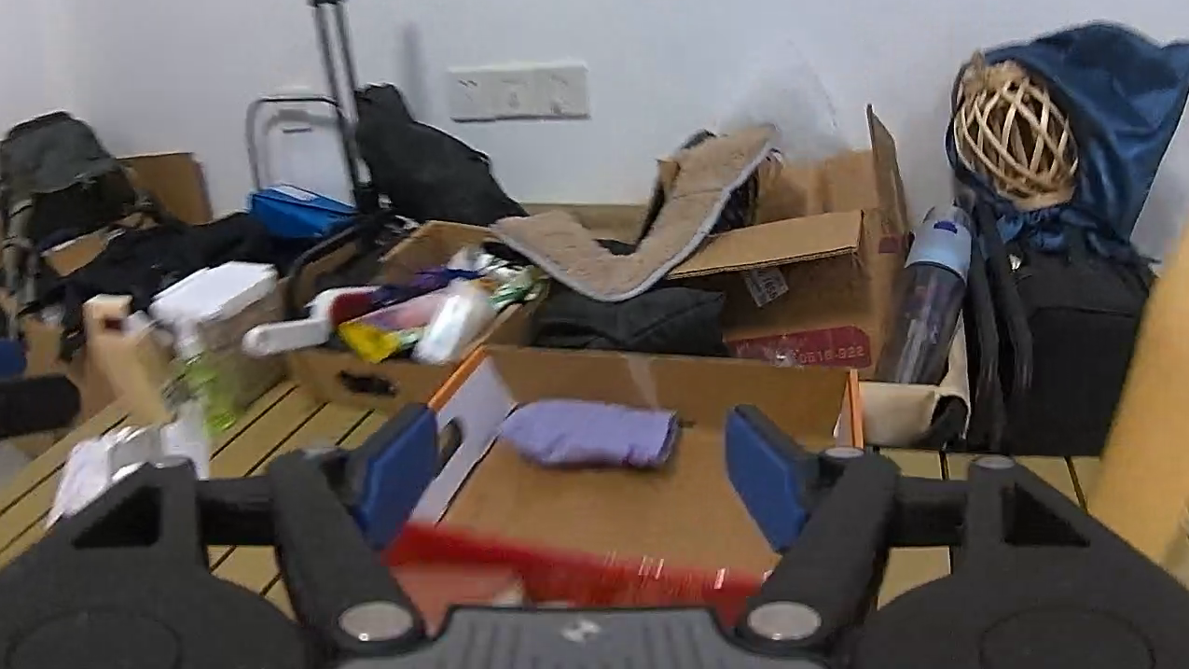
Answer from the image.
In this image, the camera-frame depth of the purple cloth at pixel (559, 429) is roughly 54.1 centimeters.
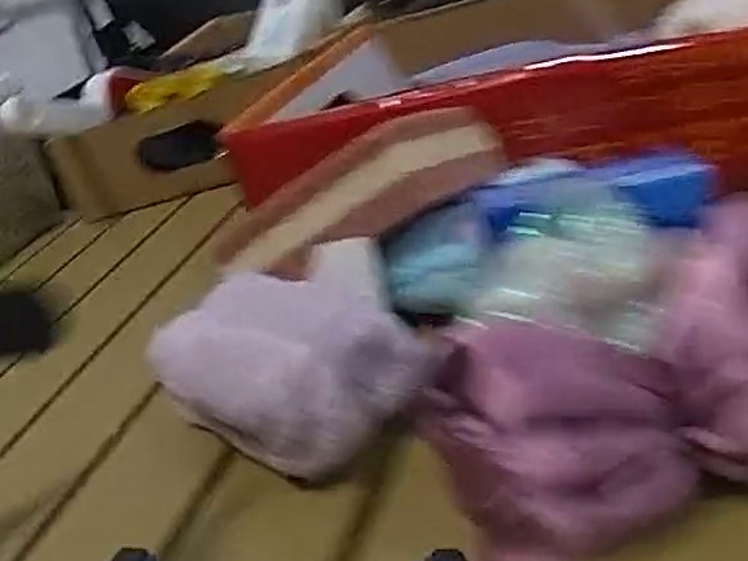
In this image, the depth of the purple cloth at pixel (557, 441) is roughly 19.4 centimeters.
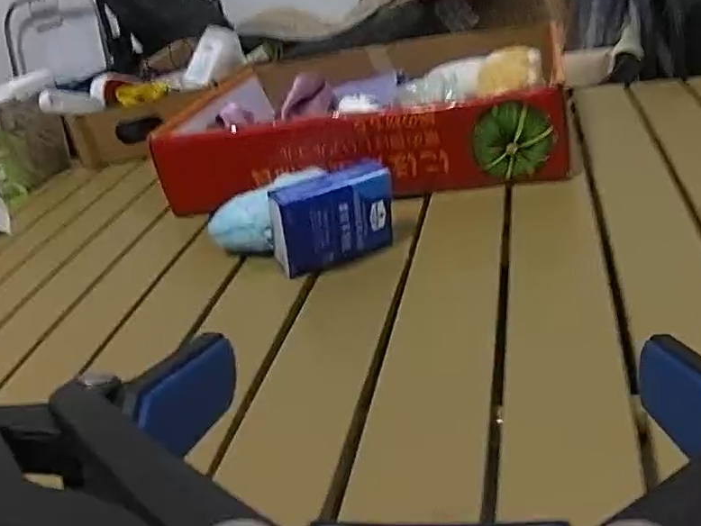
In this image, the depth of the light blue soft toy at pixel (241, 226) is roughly 42.4 centimeters.
